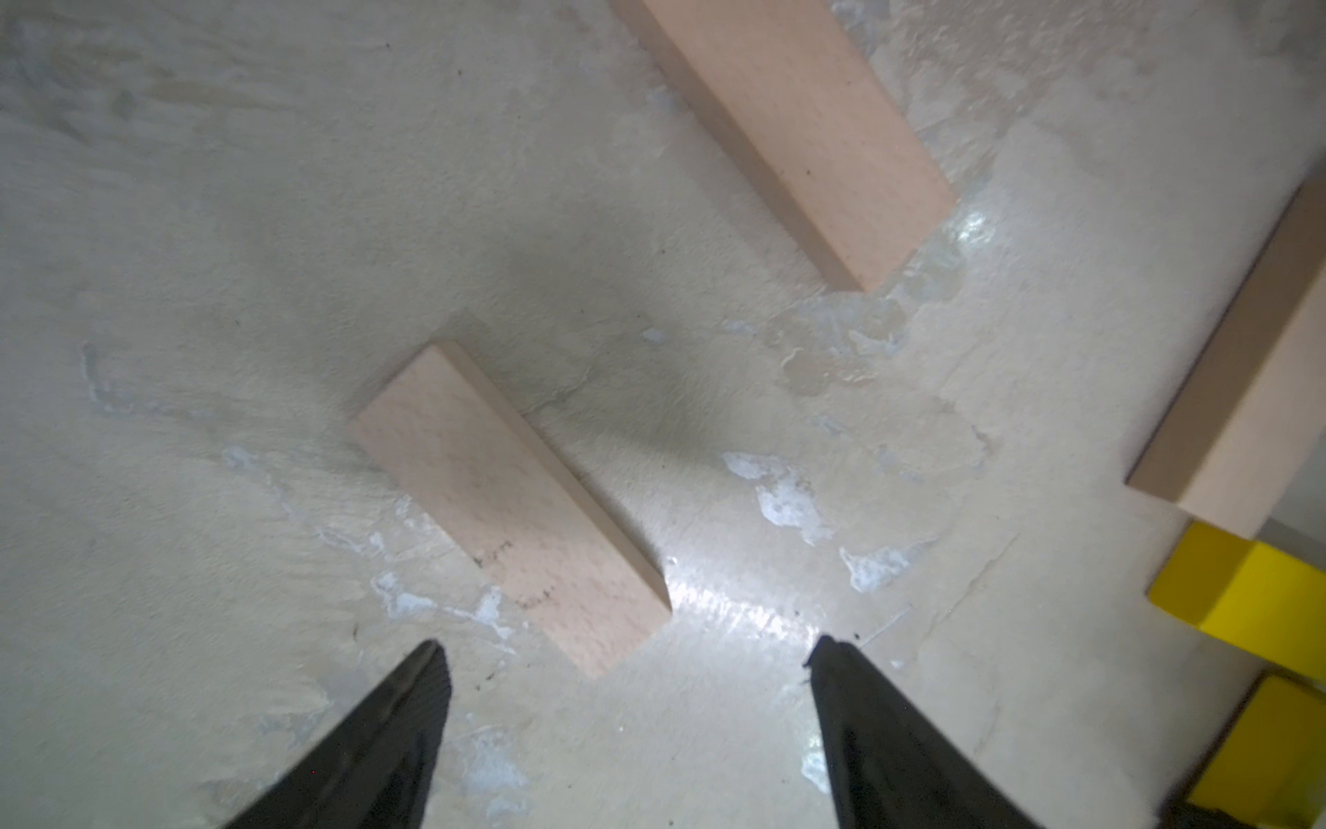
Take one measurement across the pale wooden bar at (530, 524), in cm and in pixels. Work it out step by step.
Actual size: about 8.9 cm
Edge pixels: (392, 378), (641, 643)
Size in the image = sqrt((641 - 392)^2 + (643 - 378)^2) = 364 px
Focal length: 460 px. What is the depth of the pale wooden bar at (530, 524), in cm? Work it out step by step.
Depth = focal length * actual size / size in the image = 460 * 8.9 / 364 = 11.2 cm
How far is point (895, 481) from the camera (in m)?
0.14
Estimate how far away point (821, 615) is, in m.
0.14
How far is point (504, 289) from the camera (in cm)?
11.8
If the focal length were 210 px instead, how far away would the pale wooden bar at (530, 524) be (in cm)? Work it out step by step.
Depth = focal length * actual size / size in the image = 210 * 8.9 / 364 = 5.1 cm
